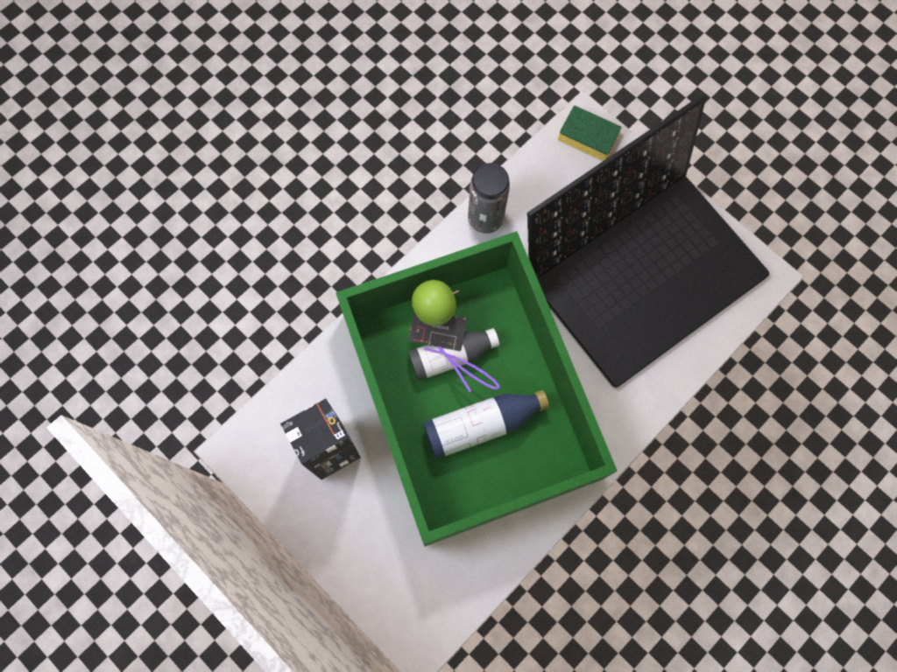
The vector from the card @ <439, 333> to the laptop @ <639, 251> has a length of 1.2ft.
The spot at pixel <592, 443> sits 4.1ft from the camera.
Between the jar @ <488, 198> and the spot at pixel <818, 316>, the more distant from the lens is the spot at pixel <818, 316>.
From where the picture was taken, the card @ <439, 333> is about 4.4ft away.
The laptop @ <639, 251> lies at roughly 4.7ft from the camera.
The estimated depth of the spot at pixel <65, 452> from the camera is 6.7ft.
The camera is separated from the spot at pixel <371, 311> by 4.6ft.
